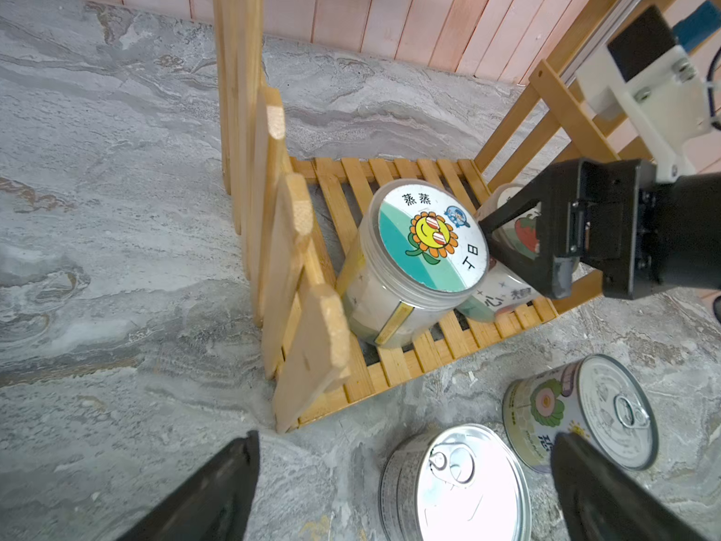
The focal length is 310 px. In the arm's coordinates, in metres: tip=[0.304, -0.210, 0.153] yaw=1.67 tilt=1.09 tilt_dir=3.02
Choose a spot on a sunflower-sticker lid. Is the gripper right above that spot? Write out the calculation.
Sunflower-sticker lid: pixel (429, 234)
Spot straight below the gripper: (322, 467)
Error right in the picture ~ 0.030 m
Error up in the picture ~ 0.109 m
Picture right, in the arm's axes = (cos(yaw), sin(yaw)) = (cos(1.67), sin(1.67)) = (-0.099, 0.995)
Picture up, in the arm's axes = (-sin(yaw), cos(yaw)) = (-0.995, -0.099)
Move = error right * picture right + error up * picture up = 0.030 * (-0.099, 0.995) + 0.109 * (-0.995, -0.099) = (-0.111, 0.019) m
Target = tip + move = (0.304, -0.210) + (-0.111, 0.019) = (0.193, -0.191) m
Length of the move = sqrt((-0.111)**2 + 0.019**2) = 0.113 m
Lined up (within 0.02 m)? 0.113 >= 0.02, so no
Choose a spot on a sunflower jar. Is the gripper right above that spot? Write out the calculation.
Sunflower jar: pixel (414, 268)
Spot straight below the gripper: (322, 467)
Error right in the picture ~ 0.019 m
Error up in the picture ~ 0.083 m
Picture right, in the arm's axes = (cos(yaw), sin(yaw)) = (cos(1.67), sin(1.67)) = (-0.099, 0.995)
Picture up, in the arm's axes = (-sin(yaw), cos(yaw)) = (-0.995, -0.099)
Move = error right * picture right + error up * picture up = 0.019 * (-0.099, 0.995) + 0.083 * (-0.995, -0.099) = (-0.084, 0.011) m
Target = tip + move = (0.304, -0.210) + (-0.084, 0.011) = (0.220, -0.199) m
Length of the move = sqrt((-0.084)**2 + 0.011**2) = 0.085 m
Lined up (within 0.02 m)? 0.085 >= 0.02, so no
